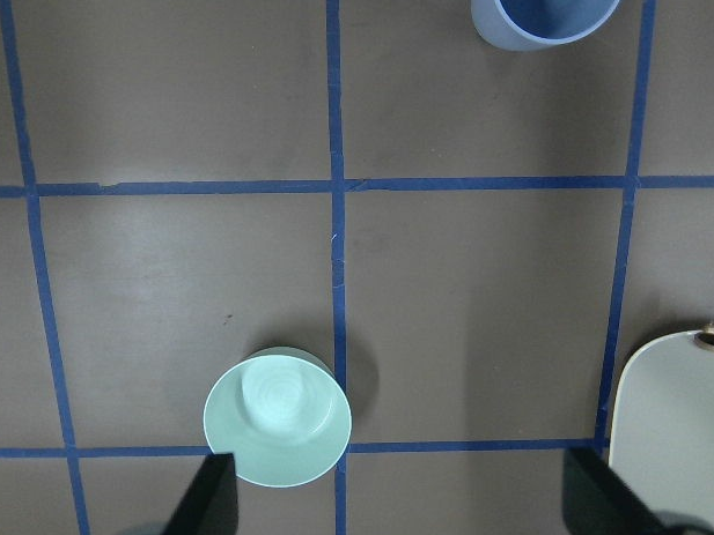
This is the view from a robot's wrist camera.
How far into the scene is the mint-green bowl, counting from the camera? About 47.9 cm
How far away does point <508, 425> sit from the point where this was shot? About 48.5 cm
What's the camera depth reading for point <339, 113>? About 41.4 cm
